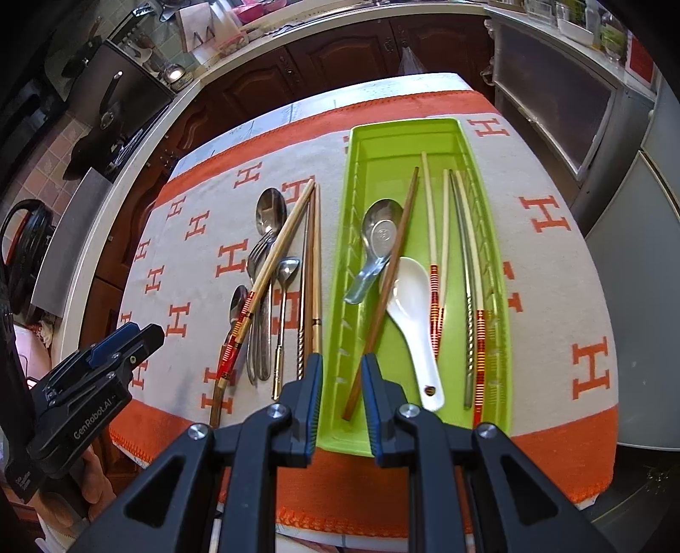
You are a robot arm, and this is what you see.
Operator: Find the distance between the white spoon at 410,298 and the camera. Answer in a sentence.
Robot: In camera coordinates, the white spoon at 410,298 has a depth of 19.8 cm.
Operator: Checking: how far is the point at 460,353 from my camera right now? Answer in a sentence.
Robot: In camera coordinates, the point at 460,353 has a depth of 17.8 cm.
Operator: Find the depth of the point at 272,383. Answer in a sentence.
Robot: The scene depth at the point at 272,383 is 21.8 cm.
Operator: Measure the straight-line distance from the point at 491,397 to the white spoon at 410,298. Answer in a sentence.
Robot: The vector from the point at 491,397 to the white spoon at 410,298 has a length of 9.8 cm.
